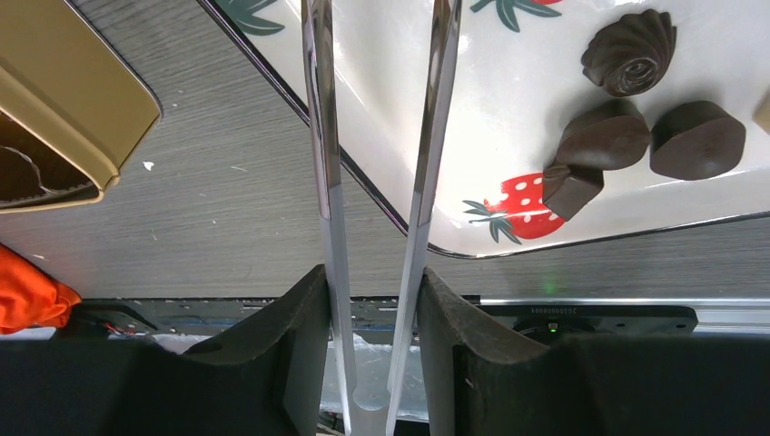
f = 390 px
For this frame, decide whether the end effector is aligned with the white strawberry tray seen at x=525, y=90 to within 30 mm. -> no
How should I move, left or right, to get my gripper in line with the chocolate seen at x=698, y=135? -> right
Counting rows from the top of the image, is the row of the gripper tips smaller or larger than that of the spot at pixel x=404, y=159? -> larger
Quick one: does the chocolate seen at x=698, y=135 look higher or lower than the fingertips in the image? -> higher
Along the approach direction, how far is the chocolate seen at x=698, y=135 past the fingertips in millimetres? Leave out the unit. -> 39
